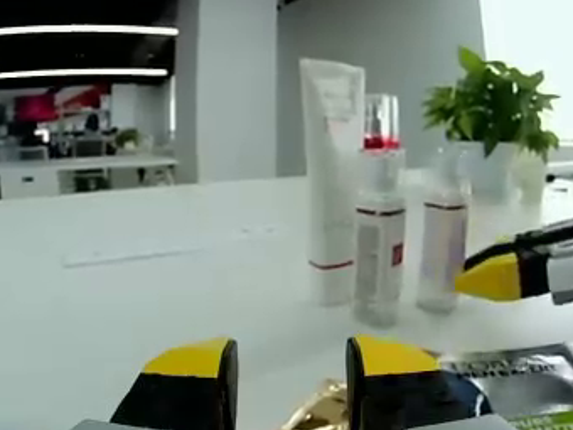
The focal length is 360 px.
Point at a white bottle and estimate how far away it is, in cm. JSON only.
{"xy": [380, 204], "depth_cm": 22.2}
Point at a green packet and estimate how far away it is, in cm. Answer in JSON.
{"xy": [545, 390], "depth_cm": 12.0}
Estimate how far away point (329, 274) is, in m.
0.26
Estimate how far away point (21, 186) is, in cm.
177.2
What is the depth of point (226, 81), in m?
2.72
